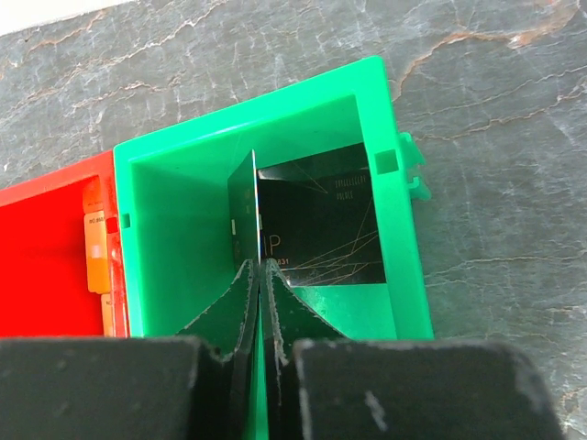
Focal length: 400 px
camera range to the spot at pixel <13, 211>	21.6cm.
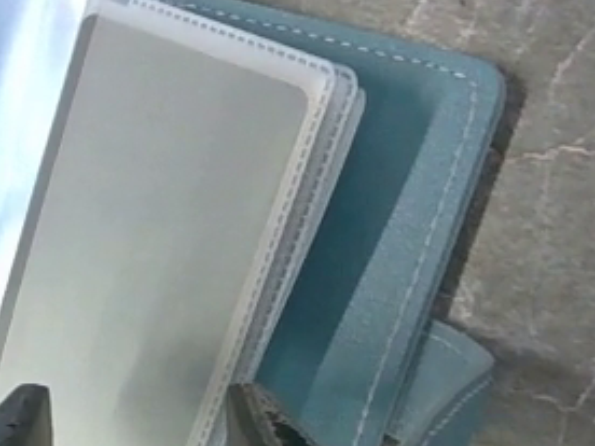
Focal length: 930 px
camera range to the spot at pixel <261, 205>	15.5cm.
